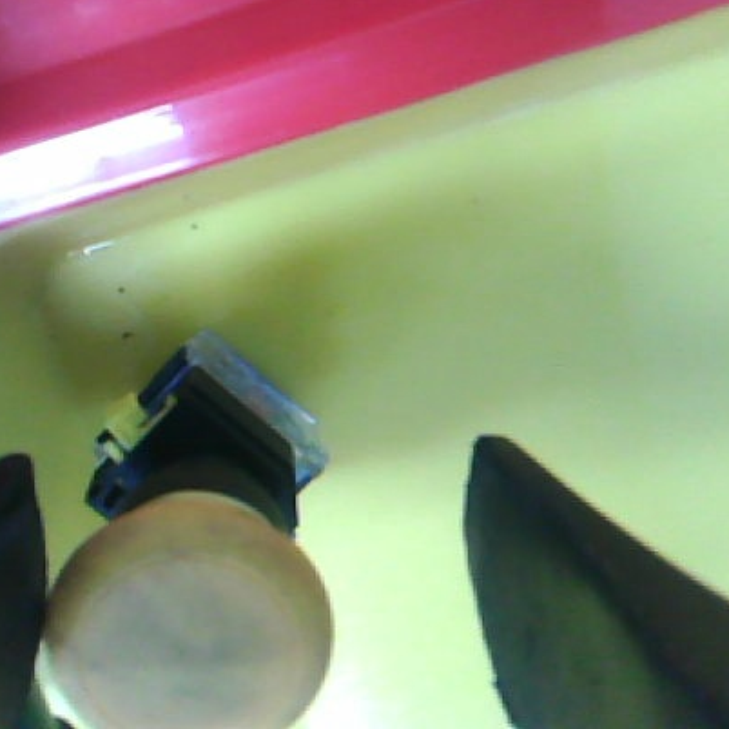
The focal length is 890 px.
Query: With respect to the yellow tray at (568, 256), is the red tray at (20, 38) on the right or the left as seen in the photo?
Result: left
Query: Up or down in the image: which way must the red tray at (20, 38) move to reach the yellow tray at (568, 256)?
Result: down
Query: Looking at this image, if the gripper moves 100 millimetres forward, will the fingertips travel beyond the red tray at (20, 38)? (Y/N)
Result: Y
